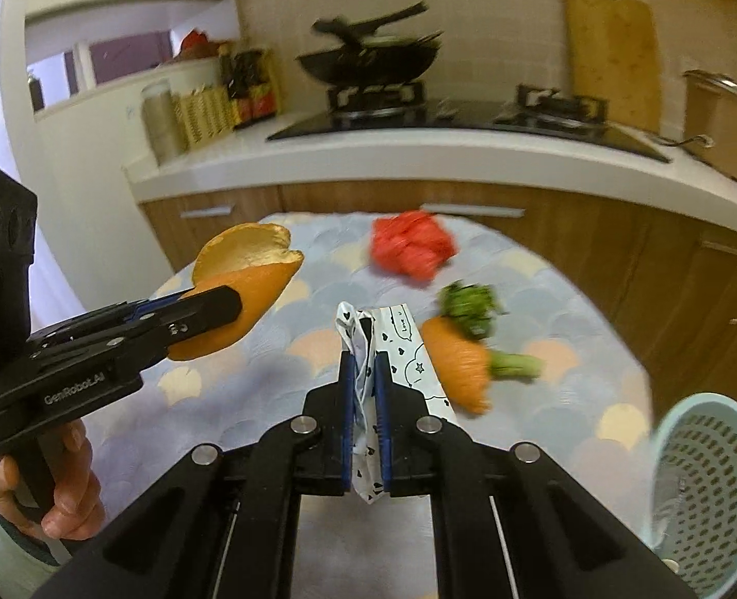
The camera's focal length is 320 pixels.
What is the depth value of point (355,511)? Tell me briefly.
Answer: Roughly 17 cm from the viewpoint.
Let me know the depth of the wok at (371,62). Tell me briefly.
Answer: Close to 45 cm.
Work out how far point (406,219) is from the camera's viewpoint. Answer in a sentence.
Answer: It's about 32 cm away.
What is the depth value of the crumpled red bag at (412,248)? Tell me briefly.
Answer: 31 cm, roughly.
